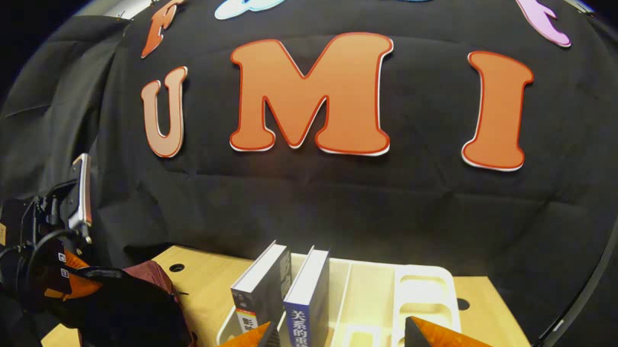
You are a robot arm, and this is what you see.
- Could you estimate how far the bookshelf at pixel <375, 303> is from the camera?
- 0.40 m.
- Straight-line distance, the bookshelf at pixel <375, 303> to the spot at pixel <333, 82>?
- 0.50 m.
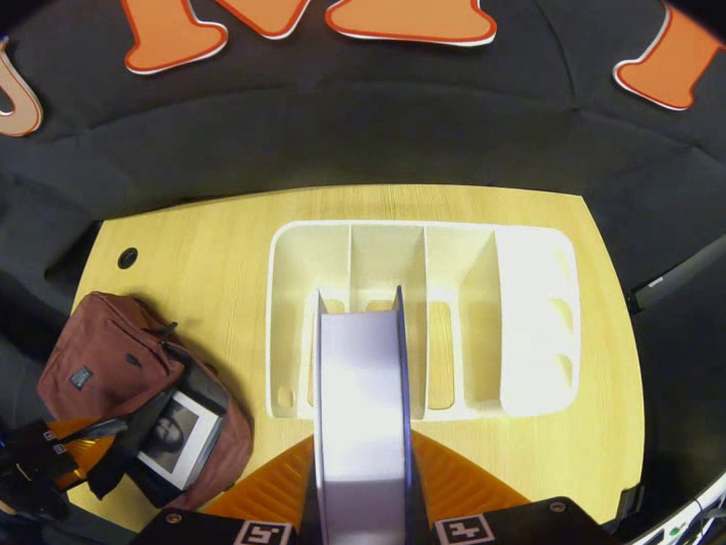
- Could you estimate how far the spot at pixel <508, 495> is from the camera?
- 0.07 m.
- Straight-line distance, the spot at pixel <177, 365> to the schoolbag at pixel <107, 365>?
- 0.13 m.
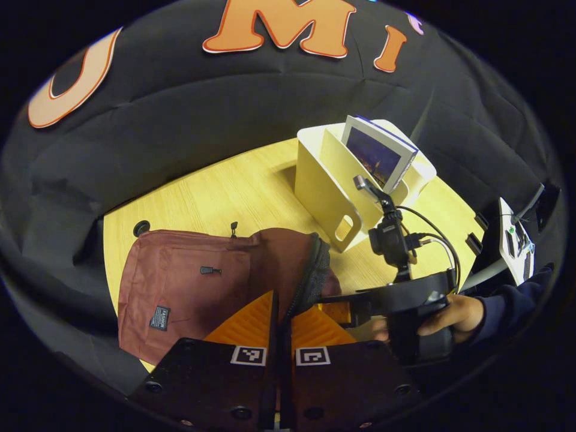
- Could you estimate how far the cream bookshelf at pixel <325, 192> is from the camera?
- 0.37 m.
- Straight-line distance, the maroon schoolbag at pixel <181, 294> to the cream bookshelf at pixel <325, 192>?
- 0.33 m.
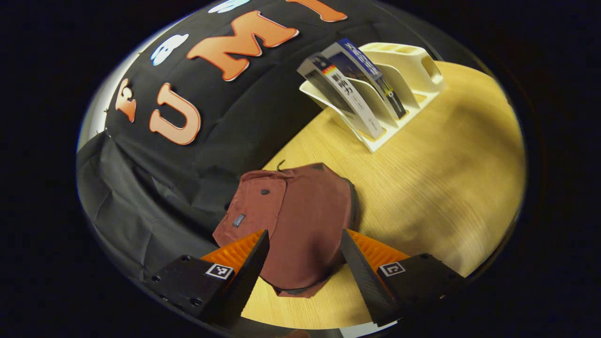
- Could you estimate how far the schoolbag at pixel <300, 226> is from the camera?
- 0.28 m.
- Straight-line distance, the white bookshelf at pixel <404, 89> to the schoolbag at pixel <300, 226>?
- 0.41 m.
